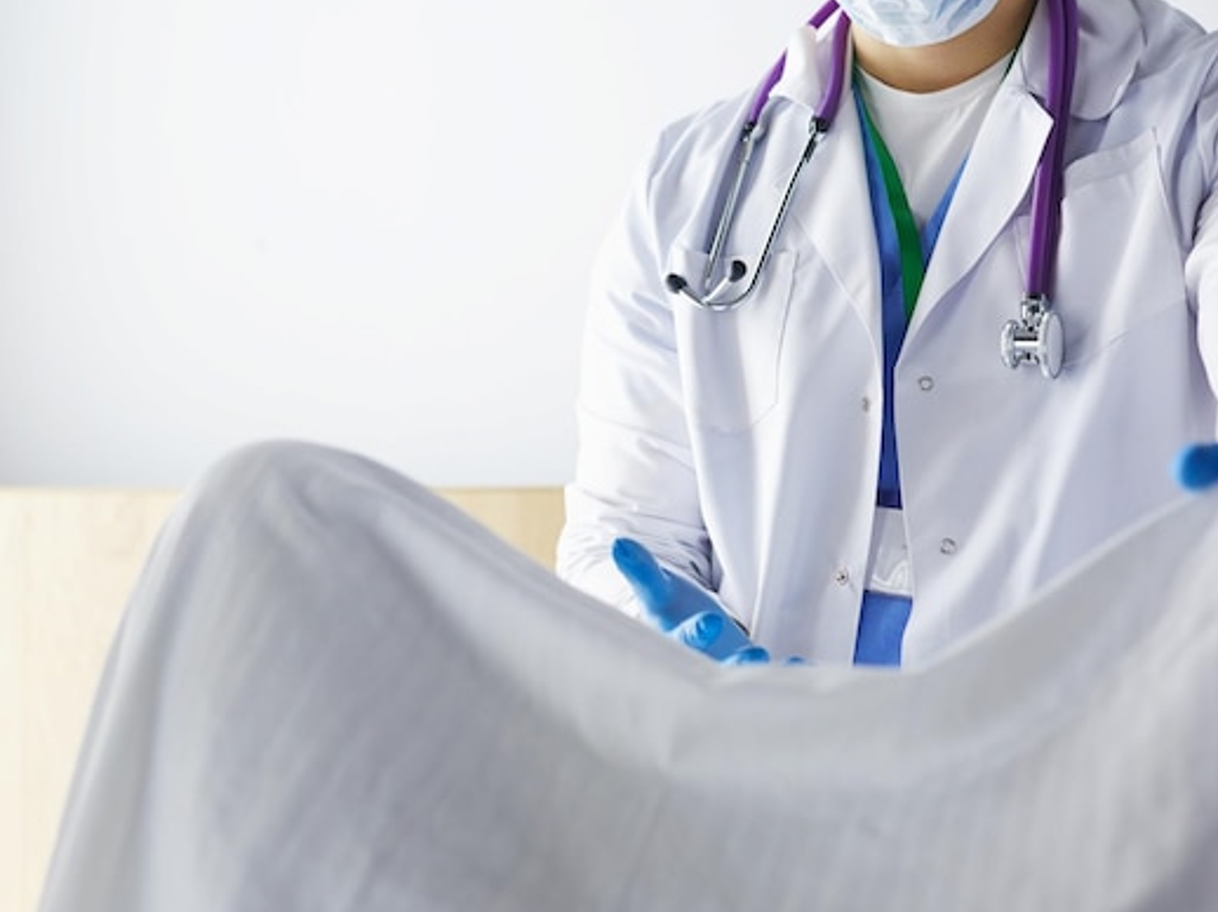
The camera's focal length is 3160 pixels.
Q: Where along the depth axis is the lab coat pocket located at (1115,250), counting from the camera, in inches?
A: 82.1 in.
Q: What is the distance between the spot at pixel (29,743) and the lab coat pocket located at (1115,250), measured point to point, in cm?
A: 123.4 cm.
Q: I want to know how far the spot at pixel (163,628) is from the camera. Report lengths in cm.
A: 156.6 cm.
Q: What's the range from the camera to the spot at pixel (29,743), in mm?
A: 2849 mm.
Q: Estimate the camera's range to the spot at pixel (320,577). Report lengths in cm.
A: 159.3 cm.
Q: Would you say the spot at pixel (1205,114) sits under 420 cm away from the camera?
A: Yes.
